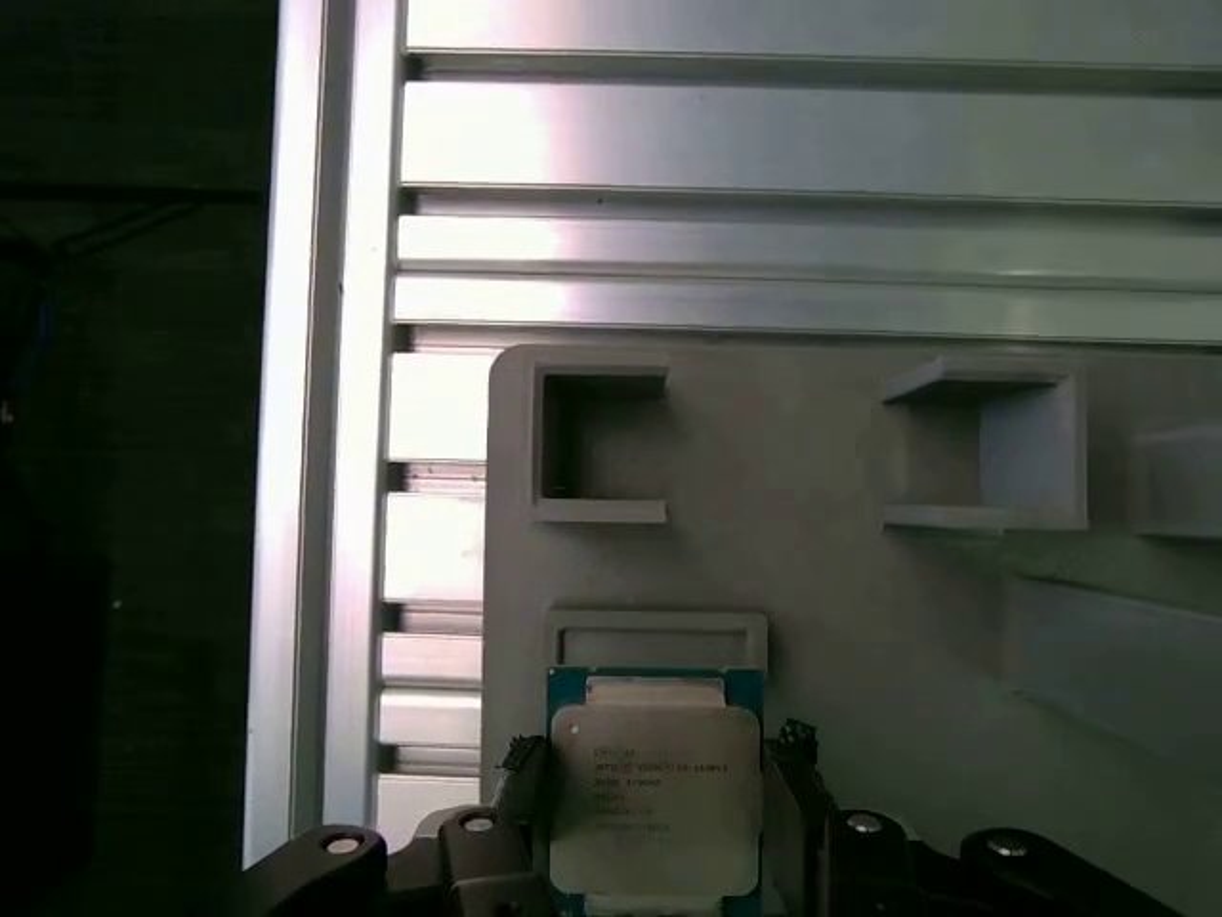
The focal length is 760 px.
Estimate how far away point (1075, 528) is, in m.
0.165
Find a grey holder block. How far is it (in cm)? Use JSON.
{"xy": [999, 421], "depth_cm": 19.4}
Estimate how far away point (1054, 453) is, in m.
0.170
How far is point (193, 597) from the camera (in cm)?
105.8
